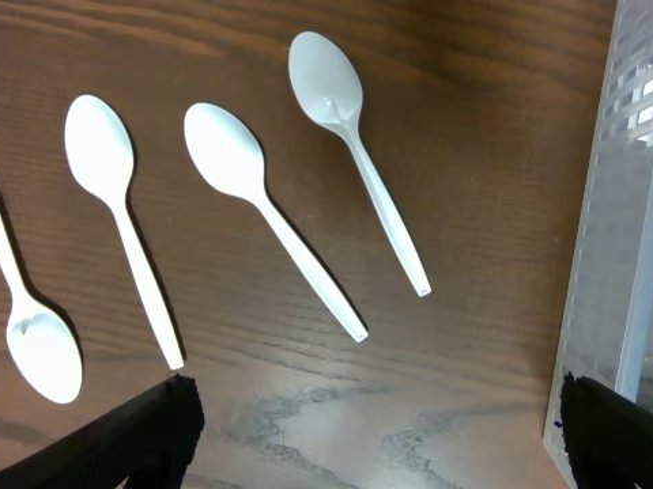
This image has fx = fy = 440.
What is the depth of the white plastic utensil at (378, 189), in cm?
25.6
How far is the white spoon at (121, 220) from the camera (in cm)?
25.6
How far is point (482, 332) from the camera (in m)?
0.263
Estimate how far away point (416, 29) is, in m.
0.257
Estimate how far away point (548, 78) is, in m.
0.259
